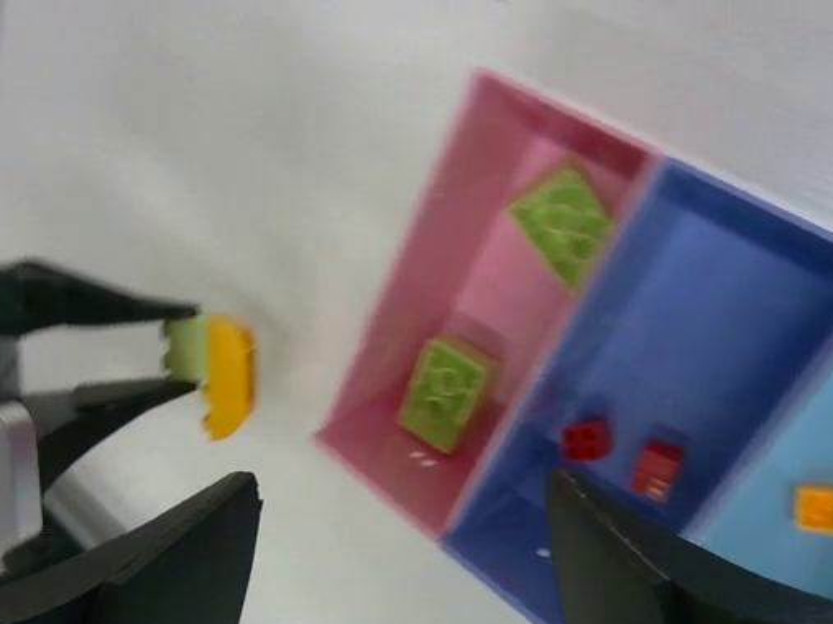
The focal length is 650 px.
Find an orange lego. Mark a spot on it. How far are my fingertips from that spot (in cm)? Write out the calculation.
Where the fingertips would meet: pixel (400, 482), depth ≈ 14.9 cm
Orange lego: pixel (822, 506), depth ≈ 24.7 cm
Forward = object depth - fingertip depth = 24.7 - 14.9 = 9.8 cm
Right of the fingertips ≈ 15.8 cm
Down from the fingertips ≈ 2.2 cm
Distance = √(forward² + right² + down²) = √(9.8² + 15.8² + 2.2²) = 18.7 cm
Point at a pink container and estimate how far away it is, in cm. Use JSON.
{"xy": [421, 294], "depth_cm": 28.8}
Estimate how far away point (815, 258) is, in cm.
24.1
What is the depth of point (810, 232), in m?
0.185
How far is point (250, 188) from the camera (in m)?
0.383
